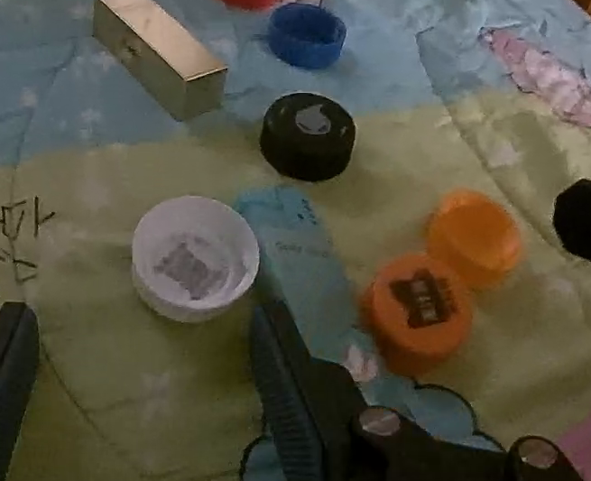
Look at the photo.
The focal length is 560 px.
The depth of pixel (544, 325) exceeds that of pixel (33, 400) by 5.2 cm.
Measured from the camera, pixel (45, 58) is 17.7 cm away.
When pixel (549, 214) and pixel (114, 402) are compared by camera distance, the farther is pixel (549, 214).
